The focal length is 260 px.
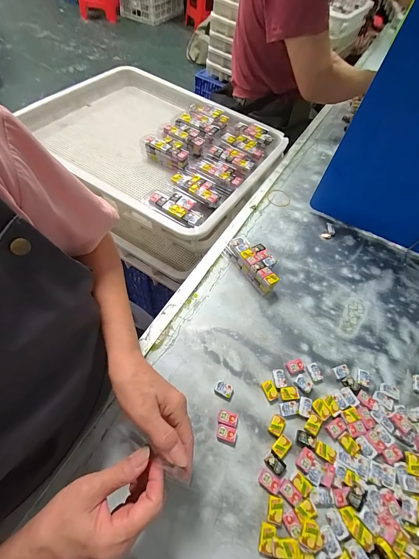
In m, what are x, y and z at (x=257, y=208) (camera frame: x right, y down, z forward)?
(0.113, -0.168, 0.617)

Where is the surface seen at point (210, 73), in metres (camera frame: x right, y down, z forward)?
(0.007, -1.215, 1.531)

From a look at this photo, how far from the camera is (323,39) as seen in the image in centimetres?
62.6

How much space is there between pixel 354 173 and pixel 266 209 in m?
0.196

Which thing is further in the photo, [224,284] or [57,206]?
[224,284]

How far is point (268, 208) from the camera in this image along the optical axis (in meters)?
0.623

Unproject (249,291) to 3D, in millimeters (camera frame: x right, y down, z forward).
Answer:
(77, 23, 495)

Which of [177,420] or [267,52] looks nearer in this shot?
[177,420]

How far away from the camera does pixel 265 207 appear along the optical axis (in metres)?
0.623

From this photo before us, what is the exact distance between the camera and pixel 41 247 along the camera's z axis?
8.96 inches

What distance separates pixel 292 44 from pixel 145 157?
1.582ft

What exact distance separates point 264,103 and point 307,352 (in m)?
0.831

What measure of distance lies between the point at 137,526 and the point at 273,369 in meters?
0.261

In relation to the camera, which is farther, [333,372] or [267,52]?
[267,52]

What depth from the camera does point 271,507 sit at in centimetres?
32.3

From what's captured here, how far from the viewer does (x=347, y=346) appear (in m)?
0.449

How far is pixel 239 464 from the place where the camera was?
0.350m

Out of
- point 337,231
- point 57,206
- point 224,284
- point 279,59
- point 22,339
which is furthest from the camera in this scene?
point 279,59

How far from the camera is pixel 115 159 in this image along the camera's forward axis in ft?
2.360

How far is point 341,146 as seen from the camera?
497 mm

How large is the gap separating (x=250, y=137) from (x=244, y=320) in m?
0.558

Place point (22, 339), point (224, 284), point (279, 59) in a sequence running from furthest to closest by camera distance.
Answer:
point (279, 59)
point (224, 284)
point (22, 339)

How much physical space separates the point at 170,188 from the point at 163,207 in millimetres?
77
